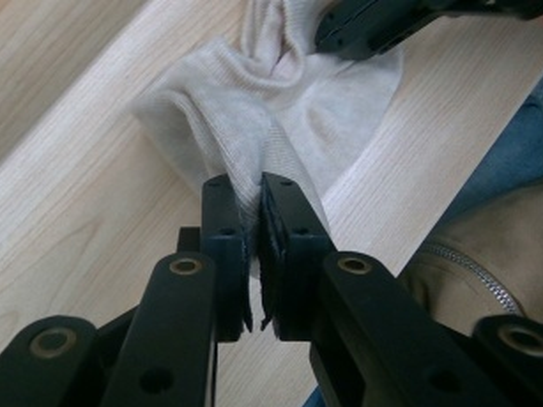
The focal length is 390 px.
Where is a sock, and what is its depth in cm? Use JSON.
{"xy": [260, 114], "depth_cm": 12.7}
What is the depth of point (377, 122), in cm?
18.0
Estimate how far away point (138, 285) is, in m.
0.163
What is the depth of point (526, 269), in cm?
21.4
